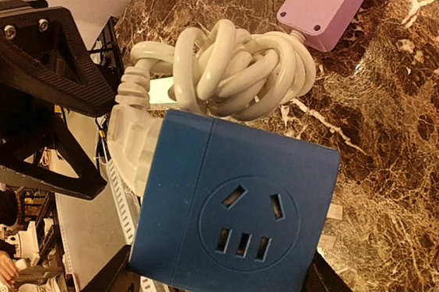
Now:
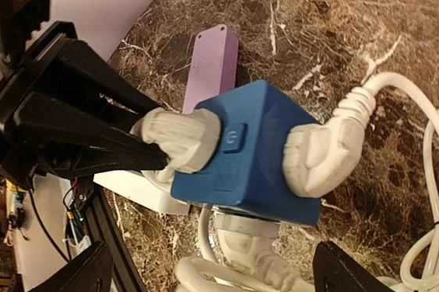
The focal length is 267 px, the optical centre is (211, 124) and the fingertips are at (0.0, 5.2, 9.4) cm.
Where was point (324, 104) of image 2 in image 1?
[360, 38]
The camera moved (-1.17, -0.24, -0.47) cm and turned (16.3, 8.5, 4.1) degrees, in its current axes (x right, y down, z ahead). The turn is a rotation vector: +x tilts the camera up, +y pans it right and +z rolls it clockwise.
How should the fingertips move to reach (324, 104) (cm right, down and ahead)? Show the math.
In image 1: (360, 38)
Lens distortion: too large to triangulate
Depth ≈ 24.1 cm
Right of the camera ≈ 10.8 cm
Down from the camera ≈ -2.0 cm
From the fingertips = (right, down, depth) − fingertips = (10.8, -2.0, 24.1) − (0.0, 5.2, 9.4) = (10.8, -7.2, 14.7) cm
Would closing now pinch that exact spot? no
